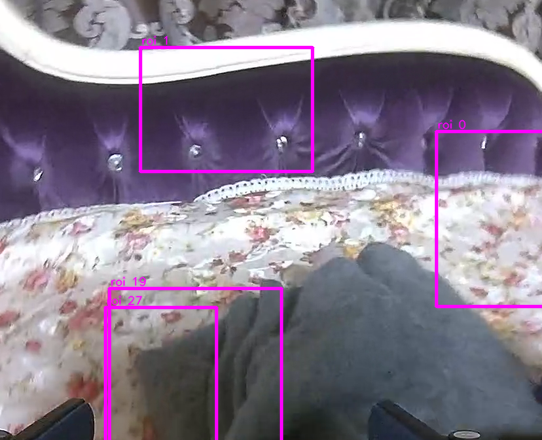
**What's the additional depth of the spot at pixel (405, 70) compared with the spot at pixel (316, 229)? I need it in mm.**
about 110 millimeters

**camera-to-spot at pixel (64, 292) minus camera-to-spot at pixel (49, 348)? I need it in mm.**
about 63 millimeters

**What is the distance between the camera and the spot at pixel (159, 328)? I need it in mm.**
about 327 millimeters

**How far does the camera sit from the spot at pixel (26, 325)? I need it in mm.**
about 323 millimeters

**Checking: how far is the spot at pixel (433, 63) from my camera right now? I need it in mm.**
about 571 millimeters

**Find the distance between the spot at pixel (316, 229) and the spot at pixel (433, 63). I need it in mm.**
about 290 millimeters

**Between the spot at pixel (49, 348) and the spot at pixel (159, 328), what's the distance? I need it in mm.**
about 79 millimeters

